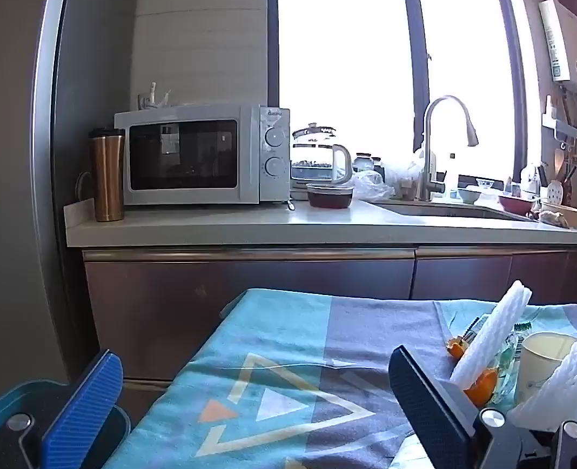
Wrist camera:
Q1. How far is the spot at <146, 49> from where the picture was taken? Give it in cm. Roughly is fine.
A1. 101

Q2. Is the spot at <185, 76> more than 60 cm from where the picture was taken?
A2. Yes

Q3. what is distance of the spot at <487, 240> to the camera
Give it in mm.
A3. 741

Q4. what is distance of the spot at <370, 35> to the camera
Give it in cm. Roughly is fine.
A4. 127

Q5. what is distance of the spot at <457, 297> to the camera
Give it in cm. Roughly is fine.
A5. 75

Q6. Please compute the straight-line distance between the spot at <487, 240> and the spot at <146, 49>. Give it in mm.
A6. 1257

